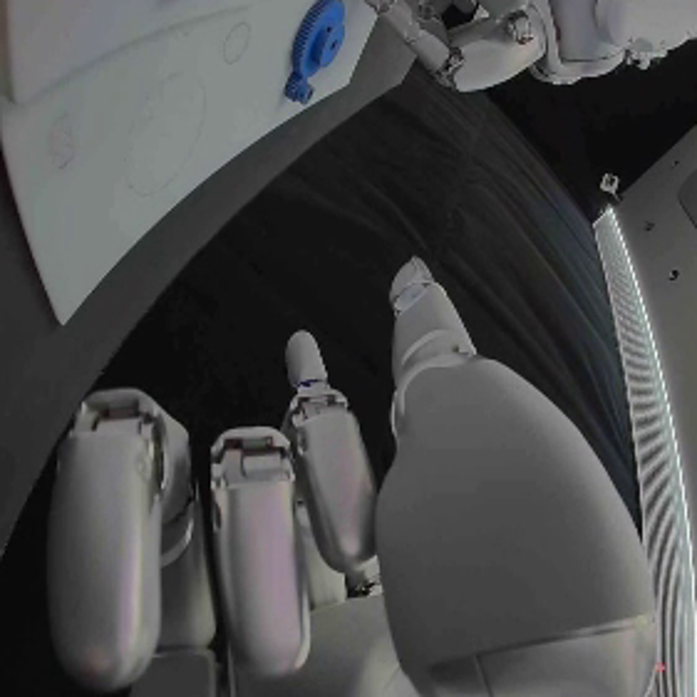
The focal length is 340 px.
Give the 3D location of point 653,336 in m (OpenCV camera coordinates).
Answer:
(1.845, -0.120, 1.491)

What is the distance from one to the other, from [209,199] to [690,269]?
2.446 m

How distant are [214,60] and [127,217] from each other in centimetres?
9.2

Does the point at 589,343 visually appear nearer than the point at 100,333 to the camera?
No

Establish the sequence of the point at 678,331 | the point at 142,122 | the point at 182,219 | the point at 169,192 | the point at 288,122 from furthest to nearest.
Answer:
the point at 678,331 > the point at 288,122 > the point at 182,219 > the point at 169,192 > the point at 142,122

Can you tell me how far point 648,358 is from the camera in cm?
147.7

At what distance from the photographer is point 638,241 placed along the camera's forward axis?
184.5 centimetres

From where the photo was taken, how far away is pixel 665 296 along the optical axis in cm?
147.6

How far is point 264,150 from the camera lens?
1.178 feet

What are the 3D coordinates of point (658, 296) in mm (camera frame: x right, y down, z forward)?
(1952, -337, 1536)

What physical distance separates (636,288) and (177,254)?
8.499 ft

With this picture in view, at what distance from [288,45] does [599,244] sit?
9.926ft

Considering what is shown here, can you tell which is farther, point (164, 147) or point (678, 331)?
point (678, 331)

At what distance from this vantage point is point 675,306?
54.48 inches

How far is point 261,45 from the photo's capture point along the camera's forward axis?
0.671 feet

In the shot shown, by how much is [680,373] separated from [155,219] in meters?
2.183

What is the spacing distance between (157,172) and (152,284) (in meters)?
0.120

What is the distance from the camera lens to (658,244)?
164.8cm

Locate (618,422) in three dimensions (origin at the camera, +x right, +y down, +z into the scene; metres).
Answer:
(1.341, 0.268, 1.287)

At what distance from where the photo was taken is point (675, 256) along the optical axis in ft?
4.828

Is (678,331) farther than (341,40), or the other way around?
(678,331)

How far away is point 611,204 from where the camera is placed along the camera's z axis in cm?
227.8

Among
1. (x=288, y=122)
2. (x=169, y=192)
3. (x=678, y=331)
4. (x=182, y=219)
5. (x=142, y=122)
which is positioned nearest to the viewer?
(x=142, y=122)
